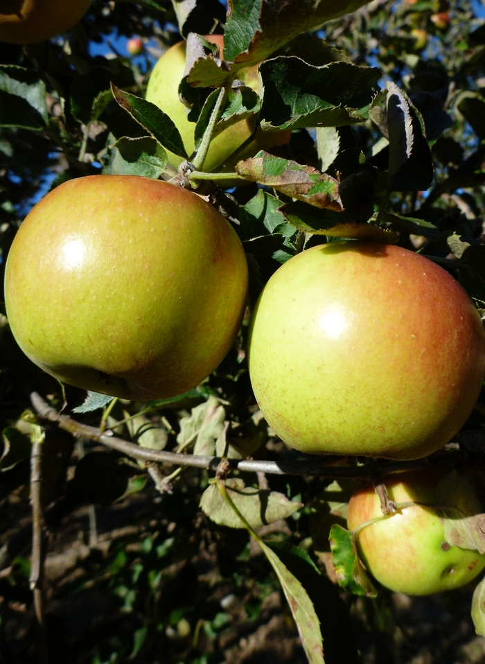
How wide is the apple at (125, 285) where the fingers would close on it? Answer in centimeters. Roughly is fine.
8 cm.

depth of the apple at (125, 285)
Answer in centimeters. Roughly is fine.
20 cm.

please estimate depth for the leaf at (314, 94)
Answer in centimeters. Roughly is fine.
22 cm.

